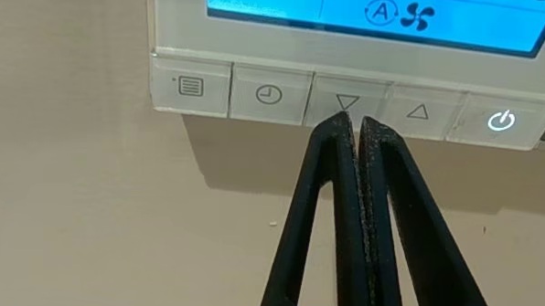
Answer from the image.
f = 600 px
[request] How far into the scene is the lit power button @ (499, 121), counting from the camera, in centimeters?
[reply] The depth is 12.2 cm.
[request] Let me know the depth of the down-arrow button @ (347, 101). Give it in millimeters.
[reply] Somewhere near 120 mm.
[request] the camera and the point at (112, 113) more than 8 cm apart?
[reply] Yes
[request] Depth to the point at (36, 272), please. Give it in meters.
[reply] I'd say 0.199 m.
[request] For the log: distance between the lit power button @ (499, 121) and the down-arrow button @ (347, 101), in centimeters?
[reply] About 3.3 cm apart.
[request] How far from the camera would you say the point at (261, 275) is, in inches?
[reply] It's about 7.7 in away.
